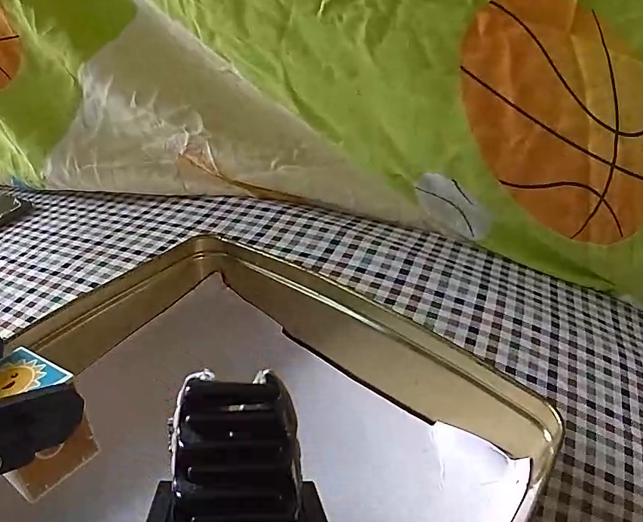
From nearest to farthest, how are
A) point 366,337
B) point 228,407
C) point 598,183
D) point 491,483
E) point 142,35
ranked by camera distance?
point 228,407 < point 491,483 < point 366,337 < point 598,183 < point 142,35

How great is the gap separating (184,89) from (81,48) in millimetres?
106

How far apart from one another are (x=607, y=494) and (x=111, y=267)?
0.342 metres

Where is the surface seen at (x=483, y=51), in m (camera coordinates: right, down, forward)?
(0.105, -0.135, 0.259)

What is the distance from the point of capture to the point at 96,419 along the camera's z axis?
0.179m

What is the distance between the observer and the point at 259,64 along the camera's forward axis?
319 mm

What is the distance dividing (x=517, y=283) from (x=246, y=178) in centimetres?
23.2

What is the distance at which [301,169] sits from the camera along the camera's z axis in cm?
37.1

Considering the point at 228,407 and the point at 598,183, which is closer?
the point at 228,407

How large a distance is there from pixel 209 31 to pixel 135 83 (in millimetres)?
88

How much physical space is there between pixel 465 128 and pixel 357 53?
0.083 m

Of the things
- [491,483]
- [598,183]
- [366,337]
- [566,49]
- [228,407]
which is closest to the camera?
[228,407]

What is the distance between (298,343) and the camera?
0.781 feet

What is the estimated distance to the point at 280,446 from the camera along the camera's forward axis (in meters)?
0.090

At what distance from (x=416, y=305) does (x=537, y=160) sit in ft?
0.427

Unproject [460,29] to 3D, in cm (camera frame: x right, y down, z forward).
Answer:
(9.1, -14.8, 25.7)

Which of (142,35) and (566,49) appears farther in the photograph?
(142,35)

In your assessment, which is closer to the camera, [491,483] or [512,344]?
[491,483]

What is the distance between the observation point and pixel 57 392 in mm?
107

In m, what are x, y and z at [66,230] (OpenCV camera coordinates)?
(-0.216, -0.035, 0.360)

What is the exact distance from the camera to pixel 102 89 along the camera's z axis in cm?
36.0

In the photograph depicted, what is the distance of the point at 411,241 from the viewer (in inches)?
14.32

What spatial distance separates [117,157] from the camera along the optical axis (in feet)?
1.274
